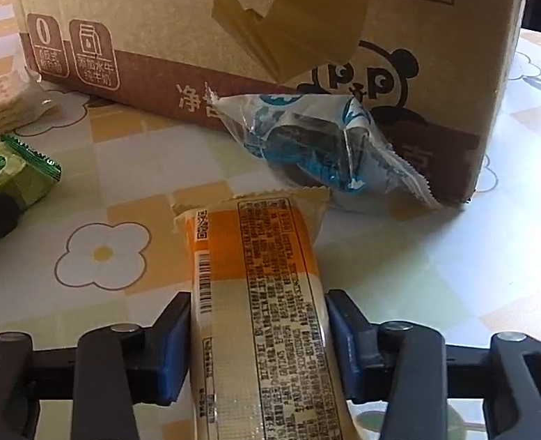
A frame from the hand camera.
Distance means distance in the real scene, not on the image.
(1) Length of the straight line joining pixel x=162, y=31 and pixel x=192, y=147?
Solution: 58 millimetres
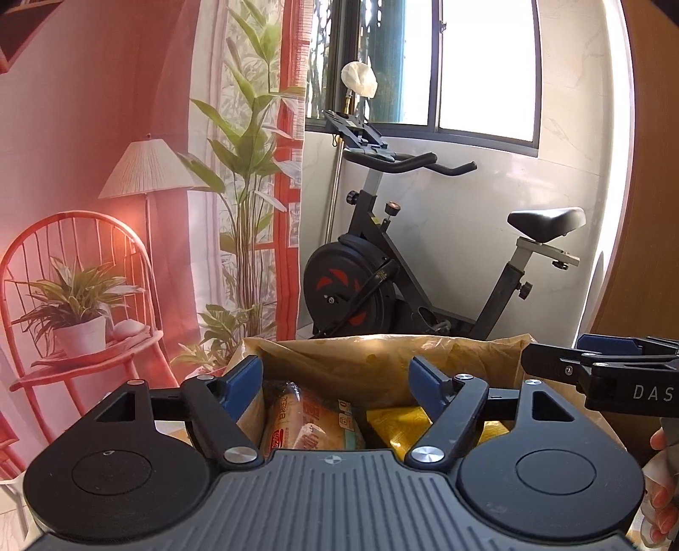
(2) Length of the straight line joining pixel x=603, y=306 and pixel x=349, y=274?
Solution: 893 millimetres
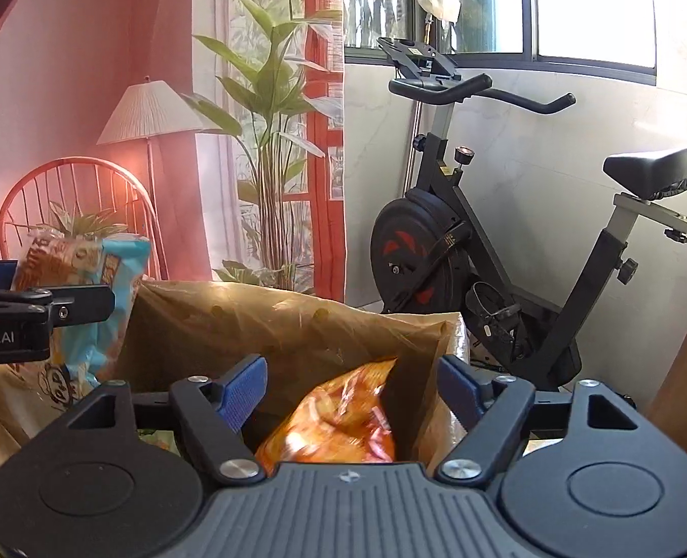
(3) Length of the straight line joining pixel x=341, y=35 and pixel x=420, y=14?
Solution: 752 millimetres
